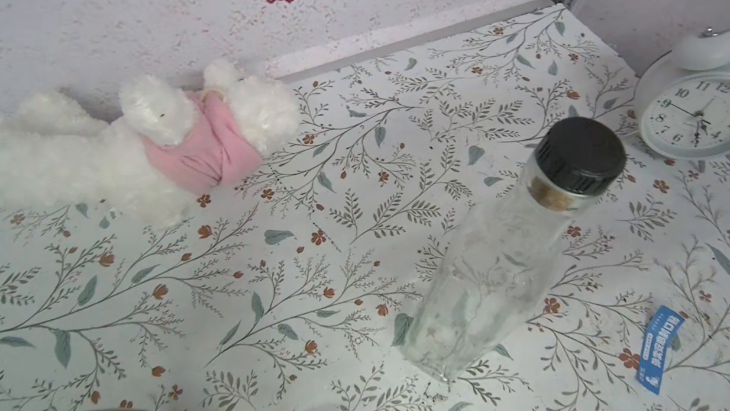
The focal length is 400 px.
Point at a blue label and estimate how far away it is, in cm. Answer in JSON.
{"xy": [666, 321], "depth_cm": 37.5}
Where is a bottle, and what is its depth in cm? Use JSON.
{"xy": [492, 284], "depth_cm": 21.7}
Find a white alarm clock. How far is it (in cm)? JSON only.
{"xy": [709, 89], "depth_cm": 40.4}
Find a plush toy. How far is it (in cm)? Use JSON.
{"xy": [184, 143], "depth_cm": 35.3}
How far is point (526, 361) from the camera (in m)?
0.36
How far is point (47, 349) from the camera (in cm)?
37.9
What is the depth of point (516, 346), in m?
0.37
